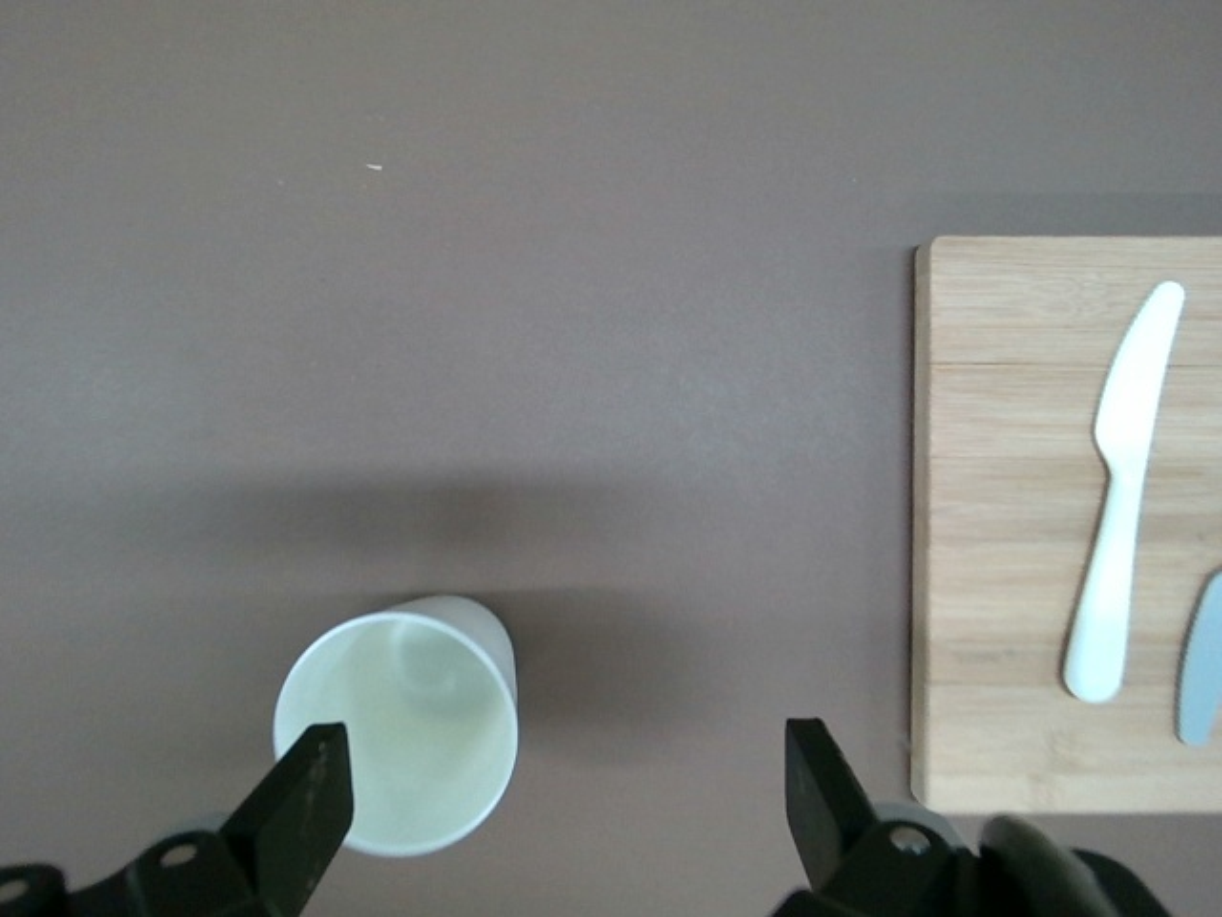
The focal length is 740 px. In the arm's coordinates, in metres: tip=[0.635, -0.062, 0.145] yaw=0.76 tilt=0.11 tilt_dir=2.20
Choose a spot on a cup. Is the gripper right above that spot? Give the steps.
Cup: pixel (417, 679)
Going straight down, the gripper lands at: (581, 602)
Offset right in the image ≈ -0.069 m
Offset up in the image ≈ -0.031 m
Image right, in the arm's axes = (cos(yaw), sin(yaw)) = (cos(0.76), sin(0.76)) = (0.725, 0.689)
Image up, in the arm's axes = (-sin(yaw), cos(yaw)) = (-0.689, 0.725)
Move = offset right × image right + offset up × image up = -0.069 × (0.725, 0.689) + (-0.031) × (-0.689, 0.725) = (-0.029, -0.070) m
Goal = tip + move = (0.635, -0.062) + (-0.029, -0.070) = (0.606, -0.132) m
Length of the move = √((-0.029)² + (-0.070)²) = 0.076 m
Lined up (within 0.02 m)? 0.076 ≥ 0.02, so no
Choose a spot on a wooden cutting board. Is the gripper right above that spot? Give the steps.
Wooden cutting board: pixel (1024, 319)
Going straight down, the gripper lands at: (581, 602)
Offset right in the image ≈ 0.182 m
Offset up in the image ≈ 0.113 m
Image right, in the arm's axes = (cos(yaw), sin(yaw)) = (cos(0.76), sin(0.76)) = (0.725, 0.689)
Image up, in the arm's axes = (-sin(yaw), cos(yaw)) = (-0.689, 0.725)
Move = offset right × image right + offset up × image up = 0.182 × (0.725, 0.689) + 0.113 × (-0.689, 0.725) = (0.054, 0.207) m
Goal = tip + move = (0.635, -0.062) + (0.054, 0.207) = (0.689, 0.145) m
Length of the move = √(0.054² + 0.207²) = 0.214 m
Lined up (within 0.02 m)? 0.214 ≥ 0.02, so no
